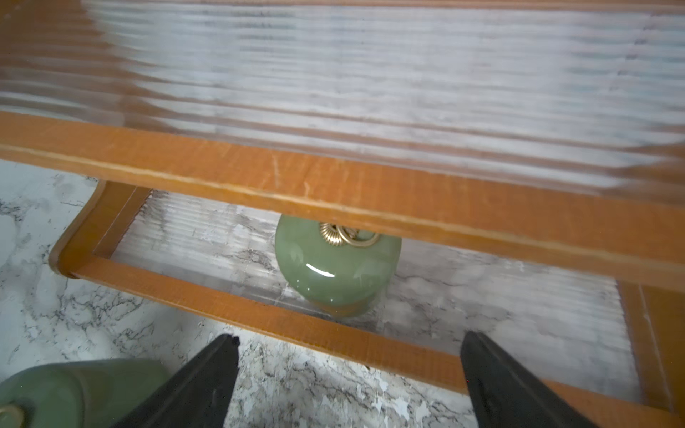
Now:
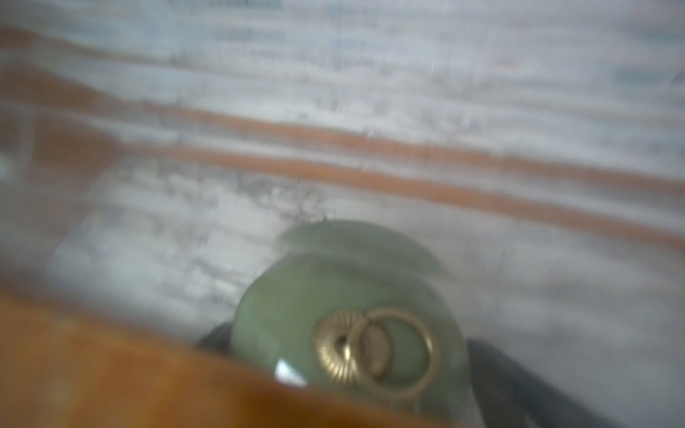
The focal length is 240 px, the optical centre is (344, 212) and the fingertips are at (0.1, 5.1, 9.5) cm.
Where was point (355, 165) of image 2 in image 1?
[354, 148]
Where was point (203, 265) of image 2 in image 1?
[244, 221]
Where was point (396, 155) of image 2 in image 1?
[384, 144]
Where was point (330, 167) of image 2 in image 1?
[334, 152]
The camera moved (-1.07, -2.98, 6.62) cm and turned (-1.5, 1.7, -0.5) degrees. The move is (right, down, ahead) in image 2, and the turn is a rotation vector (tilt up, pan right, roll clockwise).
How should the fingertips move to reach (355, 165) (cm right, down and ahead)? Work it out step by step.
In image 1: (354, 148)
Lens distortion: small, but non-square pixels can throw off triangulation
Estimated depth ≈ 20.3 cm
Right of the camera ≈ 1.0 cm
Down from the camera ≈ -3.7 cm
Offset = (right, down, depth) − fingertips = (1.0, -3.7, 20.3) − (0.1, 5.1, 9.5) = (0.9, -8.8, 10.8) cm
Between the fingers? no
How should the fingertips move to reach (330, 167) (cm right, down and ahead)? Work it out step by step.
In image 1: (334, 152)
Lens distortion: small, but non-square pixels can throw off triangulation
Estimated depth ≈ 20.3 cm
Right of the camera ≈ -1.2 cm
Down from the camera ≈ -3.5 cm
Offset = (right, down, depth) − fingertips = (-1.2, -3.5, 20.3) − (0.1, 5.1, 9.5) = (-1.3, -8.6, 10.8) cm
Between the fingers? no
